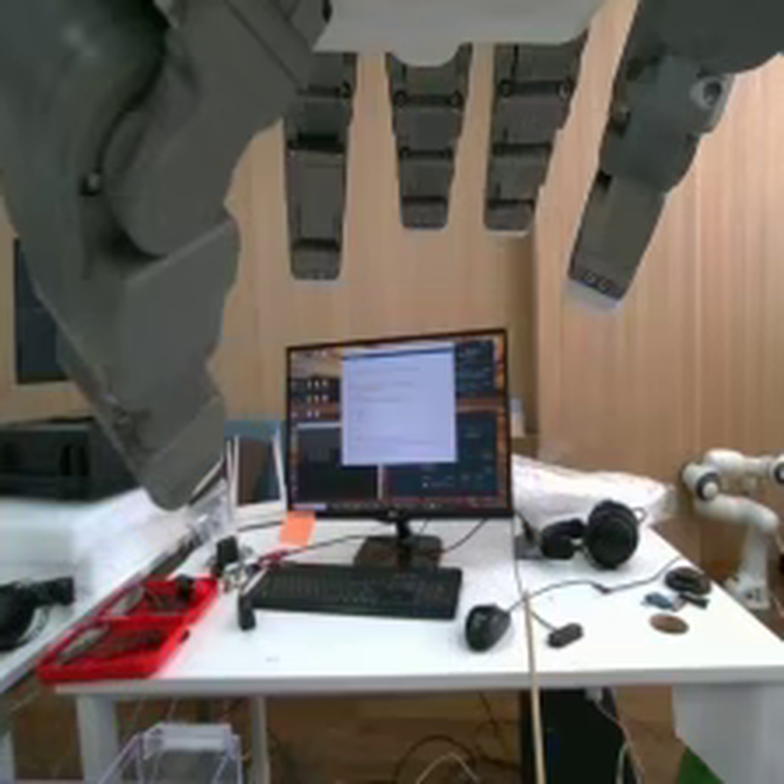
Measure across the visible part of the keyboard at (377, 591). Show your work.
True size: about 42.5 cm
Edges: (253, 588), (456, 594)
Size in the image = sqrt((456 - 253)^2 + (594 - 588)^2) = 203 px
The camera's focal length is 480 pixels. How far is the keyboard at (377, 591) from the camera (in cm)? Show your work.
Distance = focal length * true size / size in the image = 480 * 42.5 / 203 = 100.5 cm
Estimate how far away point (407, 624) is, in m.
0.875
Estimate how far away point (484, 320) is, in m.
2.742
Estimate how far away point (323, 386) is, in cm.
118.2
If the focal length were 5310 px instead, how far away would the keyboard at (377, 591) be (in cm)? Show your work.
Distance = focal length * true size / size in the image = 5310 * 42.5 / 203 = 1111.7 cm
